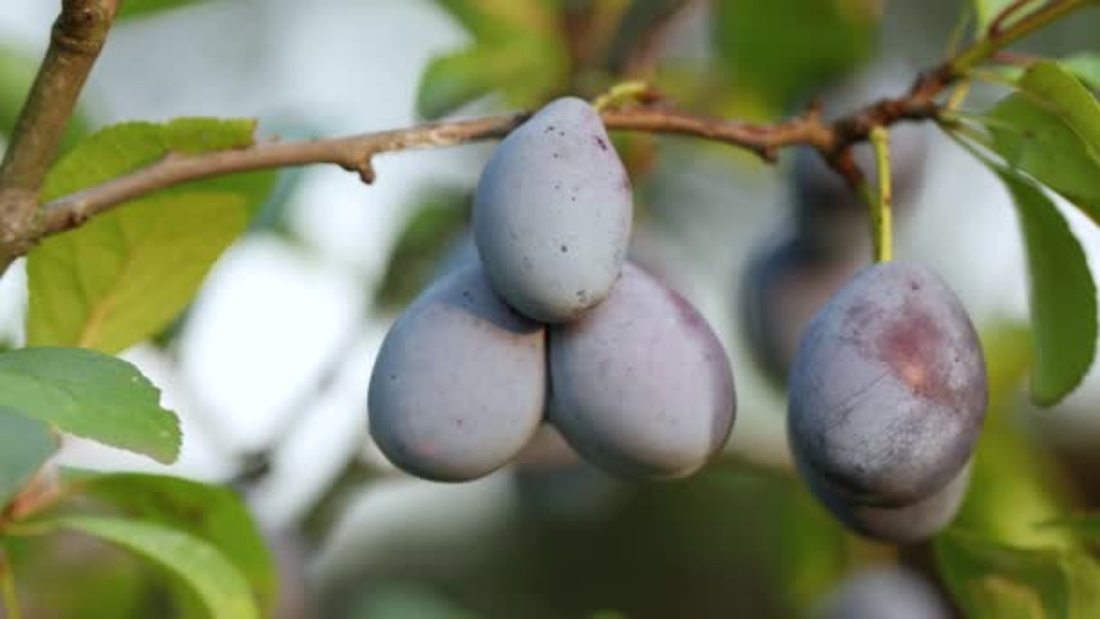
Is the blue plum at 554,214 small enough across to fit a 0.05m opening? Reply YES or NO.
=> YES
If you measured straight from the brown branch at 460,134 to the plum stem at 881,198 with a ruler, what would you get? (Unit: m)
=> 0.079m
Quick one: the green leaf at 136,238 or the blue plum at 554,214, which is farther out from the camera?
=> the green leaf
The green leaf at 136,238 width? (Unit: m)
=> 0.036m
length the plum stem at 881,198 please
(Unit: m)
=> 0.024m
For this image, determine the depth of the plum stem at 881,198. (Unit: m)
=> 0.427m
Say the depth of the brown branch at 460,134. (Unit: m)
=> 0.403m
